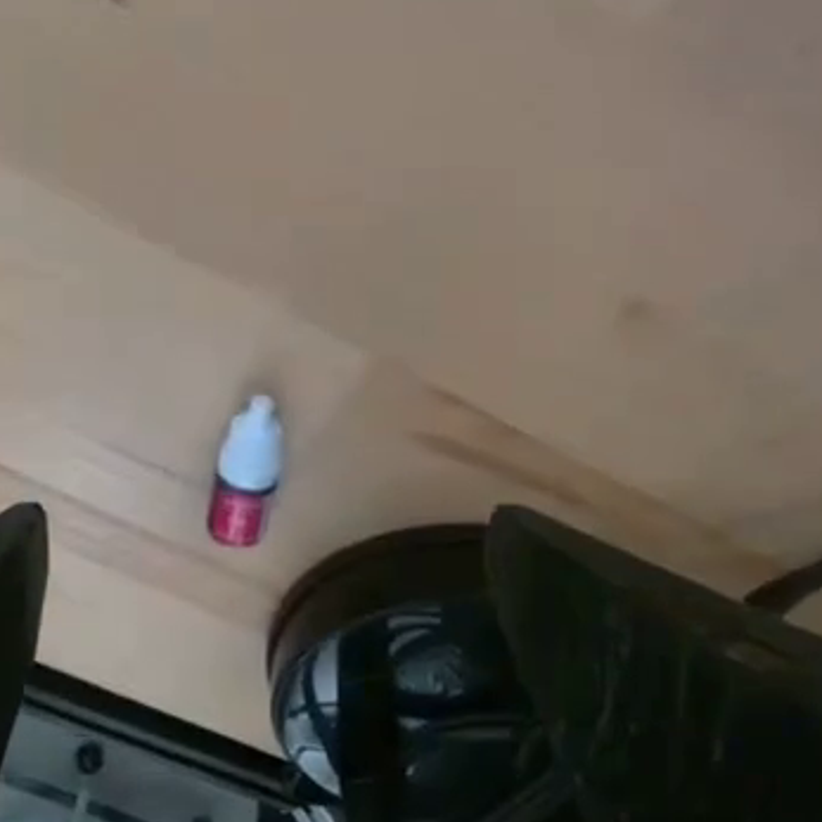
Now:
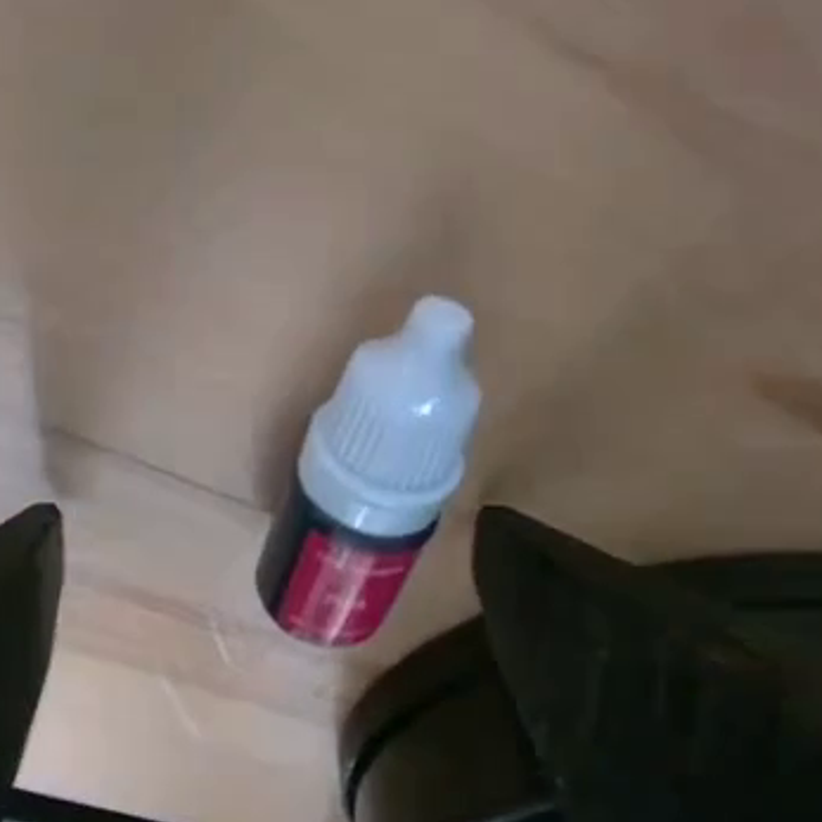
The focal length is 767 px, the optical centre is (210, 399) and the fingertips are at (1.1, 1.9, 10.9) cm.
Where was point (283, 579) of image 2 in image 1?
[212, 514]
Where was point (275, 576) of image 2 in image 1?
[209, 514]
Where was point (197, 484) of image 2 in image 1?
[172, 472]
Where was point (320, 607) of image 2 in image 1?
[227, 526]
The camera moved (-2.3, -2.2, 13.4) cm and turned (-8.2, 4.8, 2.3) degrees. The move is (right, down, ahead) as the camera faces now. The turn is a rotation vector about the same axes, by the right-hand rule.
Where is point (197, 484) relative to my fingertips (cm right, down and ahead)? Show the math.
Match in image 1: (172, 472)
Lens distortion: small
Without the rotation = (172, 472) rotated by (8.2, -4.8, -2.3) degrees = (108, 365)
Parallax in y = 365 − 484 = -119 px
Pixels from centre = 365 − 399 = -34 px
Depth = (focal length × move down − pixels from centre × move ahead) ÷ parallax = (767 × (-2.2) − (-34) × 13.4) ÷ (-119) = (-1687.4 − (-455.6)) ÷ (-119) = -1231.8 ÷ (-119) = 10.4 cm
Right of the camera = (x − centre x) × depth ÷ focal length = (197 − 210) × 10.4 ÷ 767 = -0.2 cm
Down from the camera = (y − centre y) × depth ÷ focal length = (484 − 399) × 10.4 ÷ 767 = 1.2 cm
Offset = (right, down, depth) − fingertips = (-0.2, 1.2, 10.4) − (1.1, 1.9, 10.9) = (-1.3, -0.7, -0.5) cm
Is that point where the fingertips would close? yes
